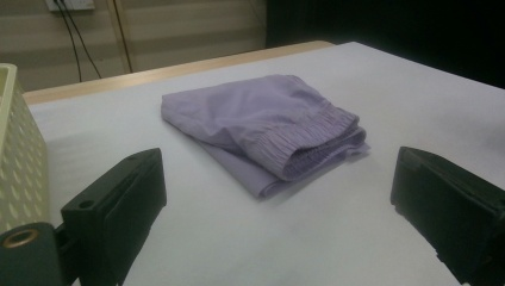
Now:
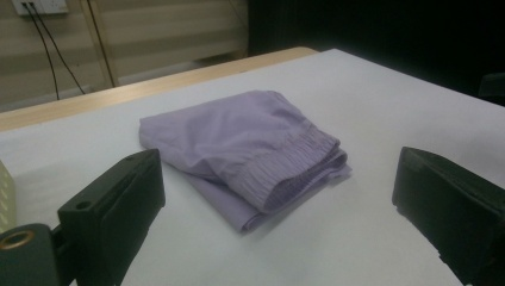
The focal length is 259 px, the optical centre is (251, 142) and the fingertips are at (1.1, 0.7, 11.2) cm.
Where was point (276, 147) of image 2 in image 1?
[295, 121]
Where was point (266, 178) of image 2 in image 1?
[285, 144]
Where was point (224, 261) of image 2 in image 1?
[241, 223]
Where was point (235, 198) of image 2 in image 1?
[253, 166]
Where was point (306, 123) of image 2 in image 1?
[325, 102]
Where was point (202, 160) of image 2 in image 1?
[222, 129]
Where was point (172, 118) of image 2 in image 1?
[193, 95]
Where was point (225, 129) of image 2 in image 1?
[245, 105]
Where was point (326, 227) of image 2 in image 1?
[344, 199]
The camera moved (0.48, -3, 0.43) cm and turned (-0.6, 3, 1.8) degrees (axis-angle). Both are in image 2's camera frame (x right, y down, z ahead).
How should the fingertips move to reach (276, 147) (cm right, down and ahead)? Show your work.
In image 1: (295, 121)
Lens distortion: small
Corrected for the turn = (295, 121) rotated by (0.6, -3, -1.8) degrees = (280, 117)
Shift in y = 117 - 147 = -30 px
Pixels from centre = 117 - 142 = -25 px
Depth = (focal length * move down - pixels from centre * move ahead) / shift = (259 * (-3) - (-25) * 0.43) / (-30) = (-777 - (-10.75)) / (-30) = -766.25 / (-30) = 25.5 cm
Right of the camera = (x - centre x) * depth / focal length = (276 - 251) * 25.5 / 259 = 2.5 cm
Down from the camera = (y - centre y) * depth / focal length = (147 - 142) * 25.5 / 259 = 0.5 cm
From the fingertips = (right, down, depth) - fingertips = (2.5, 0.5, 25.5) - (1.1, 0.7, 11.2) = (1.4, -0.2, 14.3) cm
Between the fingers? no
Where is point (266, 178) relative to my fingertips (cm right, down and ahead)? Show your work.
In image 1: (285, 144)
Lens distortion: small
Corrected for the turn = (285, 144) rotated by (0.6, -3, -1.8) degrees = (271, 140)
Shift in y = 140 - 178 = -38 px
Pixels from centre = 140 - 142 = -2 px
Depth = (focal length * move down - pixels from centre * move ahead) / shift = (259 * (-3) - (-2) * 0.43) / (-38) = (-777 - (-0.86)) / (-38) = -776.14 / (-38) = 20.4 cm
Right of the camera = (x - centre x) * depth / focal length = (266 - 251) * 20.4 / 259 = 1.2 cm
Down from the camera = (y - centre y) * depth / focal length = (178 - 142) * 20.4 / 259 = 2.8 cm
From the fingertips = (right, down, depth) - fingertips = (1.2, 2.8, 20.4) - (1.1, 0.7, 11.2) = (0.1, 2.1, 9.2) cm
Between the fingers? no
